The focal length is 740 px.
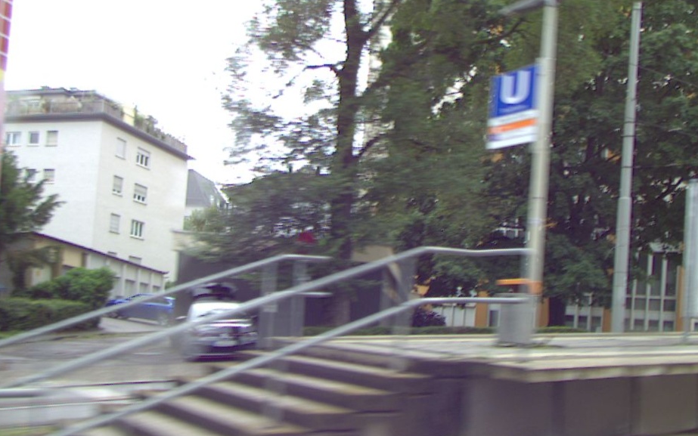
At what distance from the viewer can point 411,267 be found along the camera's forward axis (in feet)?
111

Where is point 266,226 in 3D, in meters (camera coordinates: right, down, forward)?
(-1.95, 0.20, 17.51)

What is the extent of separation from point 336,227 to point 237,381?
9.59 meters

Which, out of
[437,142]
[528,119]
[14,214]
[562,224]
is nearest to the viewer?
[528,119]

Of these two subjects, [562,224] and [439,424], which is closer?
[439,424]

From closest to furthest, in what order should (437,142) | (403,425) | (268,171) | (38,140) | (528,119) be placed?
(403,425), (528,119), (268,171), (437,142), (38,140)

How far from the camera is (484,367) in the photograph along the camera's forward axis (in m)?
6.47

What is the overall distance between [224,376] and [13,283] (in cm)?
2615

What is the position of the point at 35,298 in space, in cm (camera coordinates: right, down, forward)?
(-1078, 263, 2472)

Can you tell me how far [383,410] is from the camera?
19.1 feet

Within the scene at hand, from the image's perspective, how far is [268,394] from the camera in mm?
5725

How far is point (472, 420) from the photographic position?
20.9ft

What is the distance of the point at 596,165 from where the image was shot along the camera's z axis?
88.8 feet

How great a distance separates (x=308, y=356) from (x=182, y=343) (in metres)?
10.6

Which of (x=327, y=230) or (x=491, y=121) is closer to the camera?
(x=491, y=121)

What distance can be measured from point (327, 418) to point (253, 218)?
1231 centimetres

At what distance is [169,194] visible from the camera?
6055 cm

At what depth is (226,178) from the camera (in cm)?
1761

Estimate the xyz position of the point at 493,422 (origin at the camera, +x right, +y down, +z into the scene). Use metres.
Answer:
(1.27, 1.74, 6.55)

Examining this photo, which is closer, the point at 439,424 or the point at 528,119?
the point at 439,424

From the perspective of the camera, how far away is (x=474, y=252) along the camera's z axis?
2743 cm

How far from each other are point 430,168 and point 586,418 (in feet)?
33.5

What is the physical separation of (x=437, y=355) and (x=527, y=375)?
1089 millimetres
